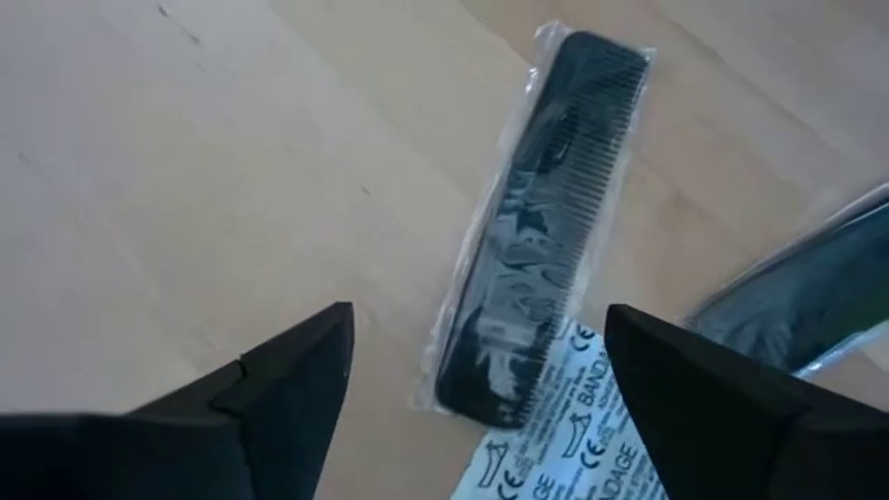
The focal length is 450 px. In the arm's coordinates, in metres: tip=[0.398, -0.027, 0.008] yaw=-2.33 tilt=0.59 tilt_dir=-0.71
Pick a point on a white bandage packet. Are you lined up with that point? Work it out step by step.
White bandage packet: pixel (563, 431)
Spot straight below the gripper: (480, 328)
Offset right in the picture ≈ 0.023 m
Offset up in the picture ≈ -0.028 m
Picture right, in the arm's axes = (cos(yaw), sin(yaw)) = (cos(-2.33), sin(-2.33)) = (-0.688, -0.725)
Picture up, in the arm's axes = (-sin(yaw), cos(yaw)) = (0.725, -0.688)
Move = offset right × picture right + offset up × picture up = 0.023 × (-0.688, -0.725) + (-0.028) × (0.725, -0.688) = (-0.036, 0.003) m
New position = tip + move = (0.398, -0.027) + (-0.036, 0.003) = (0.362, -0.024) m
Length of the move = √((-0.036)² + 0.003²) = 0.036 m
Lined up (within 0.02 m)? 0.036 ≥ 0.02, so no
